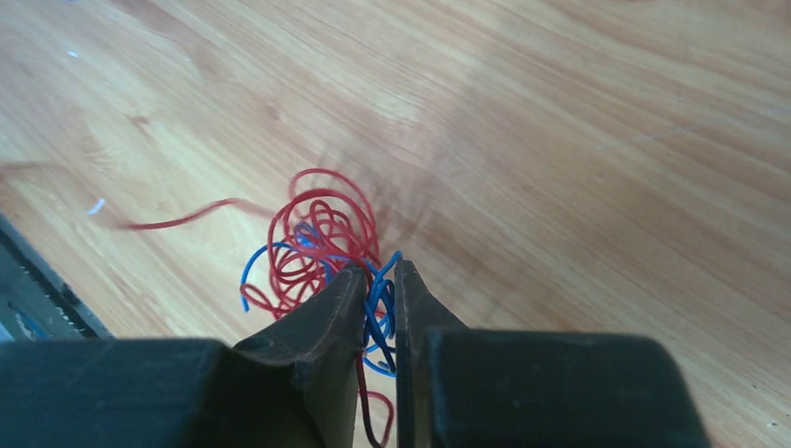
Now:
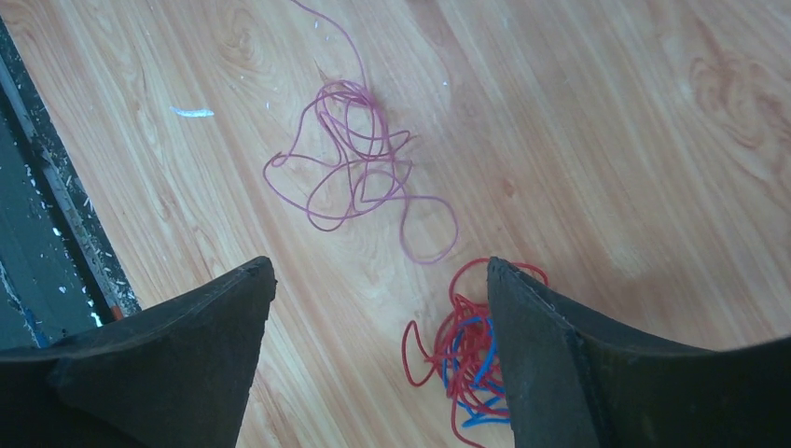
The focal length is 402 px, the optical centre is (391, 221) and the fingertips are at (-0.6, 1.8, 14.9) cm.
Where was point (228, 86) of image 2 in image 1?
[98, 171]
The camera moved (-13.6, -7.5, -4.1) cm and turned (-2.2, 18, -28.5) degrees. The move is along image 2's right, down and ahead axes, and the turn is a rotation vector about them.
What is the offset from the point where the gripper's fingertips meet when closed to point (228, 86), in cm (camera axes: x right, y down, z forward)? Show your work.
Match in image 1: (98, 171)
Lens distortion: small
Corrected for the turn = (98, 171) rotated by (2.2, -18, 28.5) degrees = (-66, -85)
Shift in x = -66 - 228 = -294 px
Pixels from centre = -66 - 391 = -457 px
Depth = (focal length * move right - pixels from centre * move ahead) / shift = (402 * (-13.6) - (-457) * (-4.1)) / (-294) = (-5467.2 - 1873.7) / (-294) = -7340.9 / (-294) = 25.0 cm
Right of the camera = (x - centre x) * depth / focal length = (228 - 391) * 25.0 / 402 = -10.1 cm
Down from the camera = (y - centre y) * depth / focal length = (86 - 221) * 25.0 / 402 = -8.4 cm
Offset = (right, down, depth) - fingertips = (-10.1, -8.4, 25.0) - (-0.6, 1.8, 14.9) = (-9.5, -10.2, 10.1) cm
Between the fingers? no
